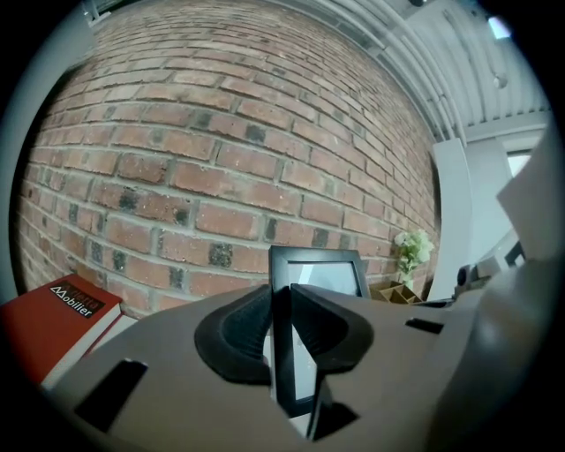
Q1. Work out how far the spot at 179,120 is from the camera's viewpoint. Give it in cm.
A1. 17.2cm

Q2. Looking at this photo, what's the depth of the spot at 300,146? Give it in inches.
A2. 10.1in

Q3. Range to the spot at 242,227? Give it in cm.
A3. 22.0cm

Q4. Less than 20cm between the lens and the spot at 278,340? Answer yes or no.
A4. yes

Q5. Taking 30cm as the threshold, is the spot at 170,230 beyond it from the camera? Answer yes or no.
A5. no

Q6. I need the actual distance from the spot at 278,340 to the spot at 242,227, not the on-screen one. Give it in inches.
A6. 6.7in

